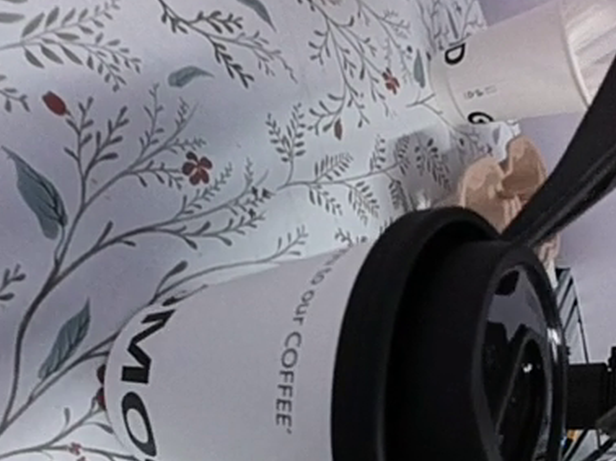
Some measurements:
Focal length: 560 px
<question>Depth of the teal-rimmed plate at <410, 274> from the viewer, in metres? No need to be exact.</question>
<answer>no teal-rimmed plate in view</answer>
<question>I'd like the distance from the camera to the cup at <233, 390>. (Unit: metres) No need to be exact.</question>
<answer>0.11 m</answer>
